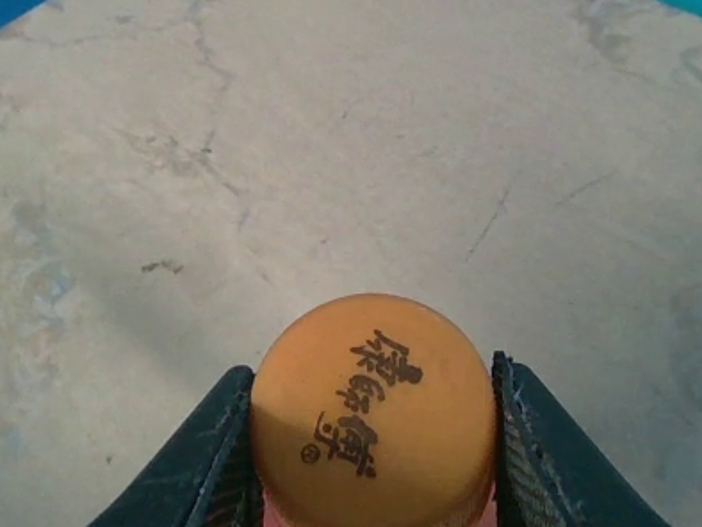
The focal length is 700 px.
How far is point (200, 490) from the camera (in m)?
0.064
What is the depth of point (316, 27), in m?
0.468
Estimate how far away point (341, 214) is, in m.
0.370
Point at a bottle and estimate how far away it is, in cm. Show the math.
Position in the image: (371, 399)
Edge pixels: (252, 445), (496, 445)
Size in the image = 496 - 252 = 244 px
Physical size ≈ 2.8 cm
Depth = focal length × physical size / size in the image = 700 × 2.8 / 244 = 8.0 cm
